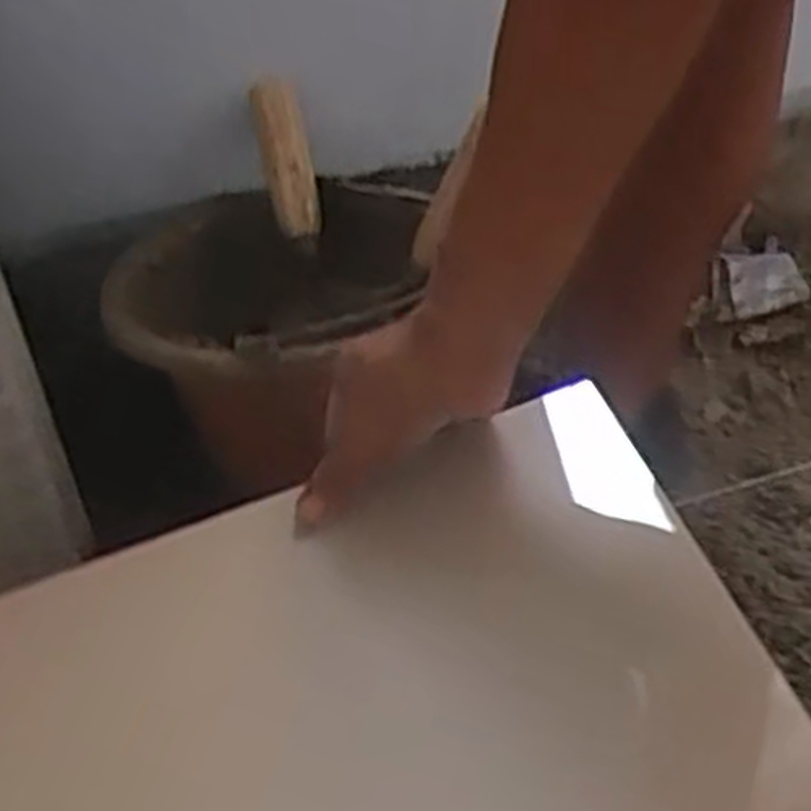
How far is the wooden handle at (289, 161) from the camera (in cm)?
86.8
